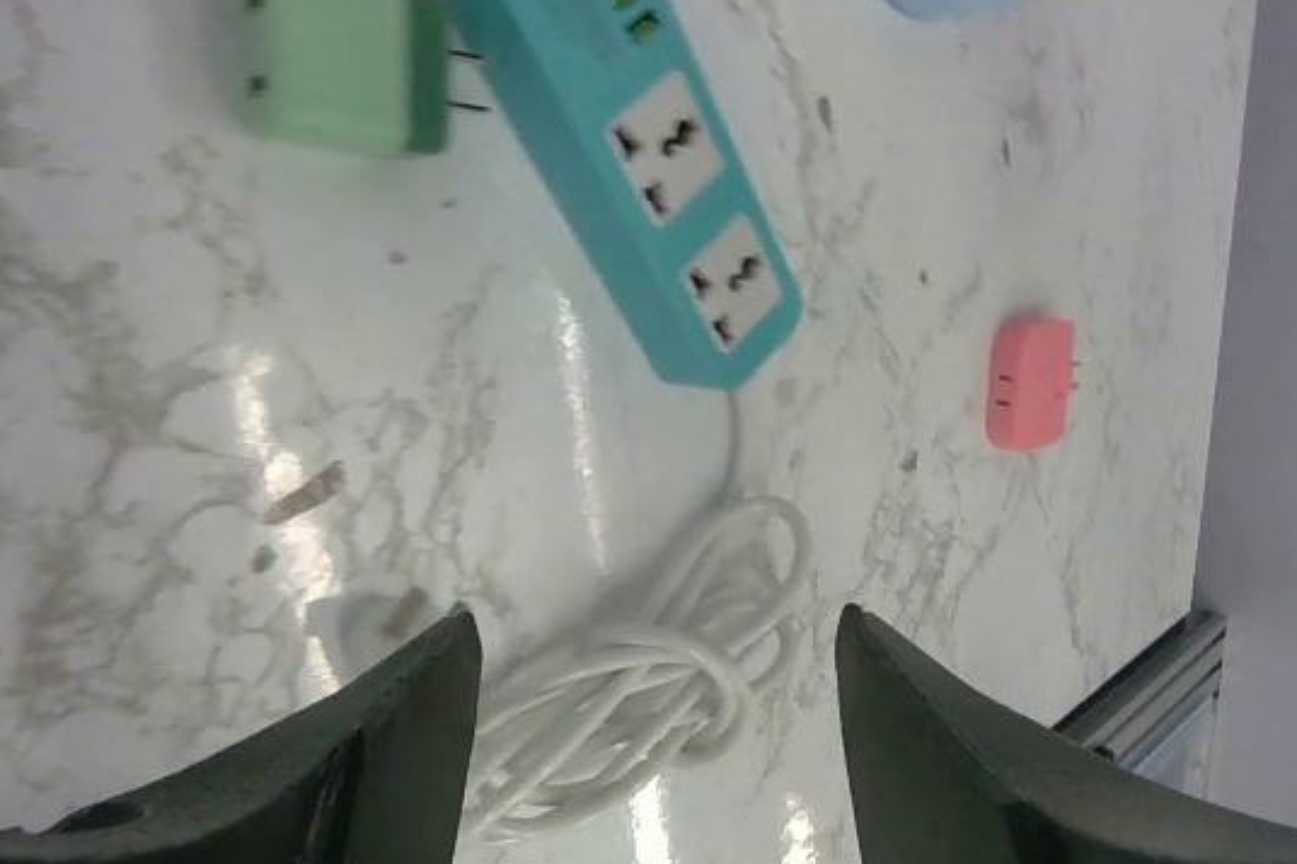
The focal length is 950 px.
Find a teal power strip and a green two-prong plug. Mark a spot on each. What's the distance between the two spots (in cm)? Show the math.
Teal power strip: at (567, 15), depth ≈ 25.0 cm
Green two-prong plug: at (347, 37), depth ≈ 21.9 cm
Offset in the image plane ≈ 5.3 cm
Depth offset = 25.0 - 21.9 = 3.1 cm
Distance = √(offset in the image plane² + depth offset²) = √(5.3² + 3.1²) = 6.1 cm
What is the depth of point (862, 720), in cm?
12.8
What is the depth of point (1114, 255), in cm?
53.3
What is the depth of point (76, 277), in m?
0.22
